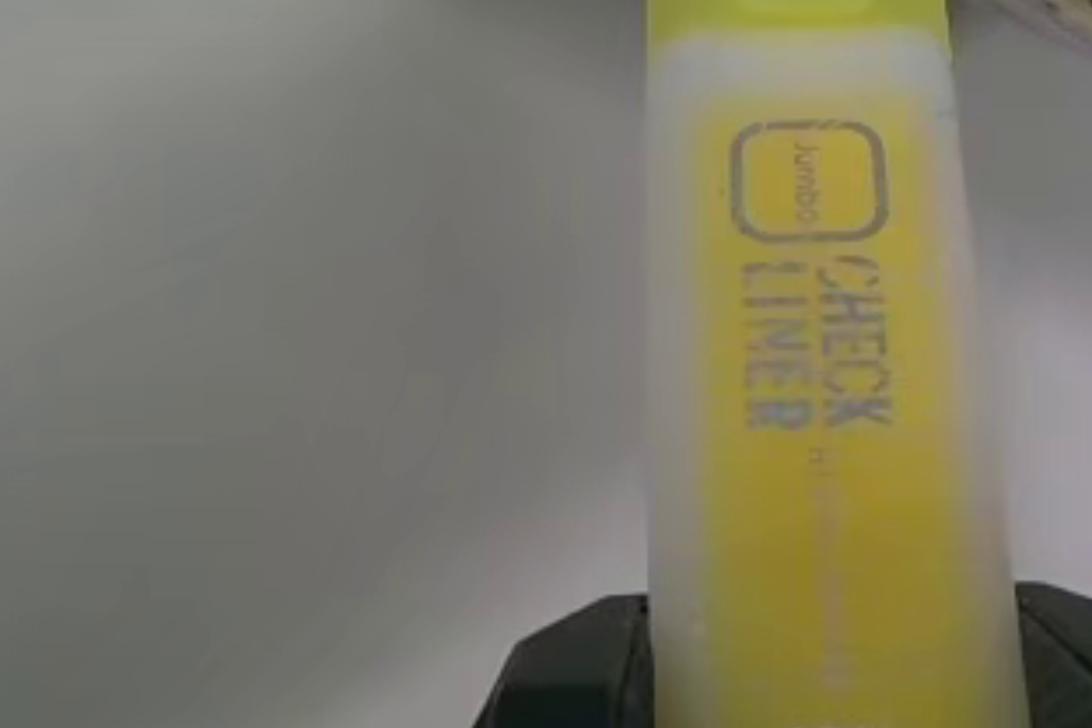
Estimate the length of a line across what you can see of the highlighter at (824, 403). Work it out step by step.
True size: about 2.2 cm
Edge pixels: (652, 410), (977, 398)
Apparent size = sqrt((977 - 652)^2 + (410 - 398)^2) = 325 px
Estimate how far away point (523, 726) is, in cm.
7.6
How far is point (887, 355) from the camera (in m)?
0.095
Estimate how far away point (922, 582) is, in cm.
8.8
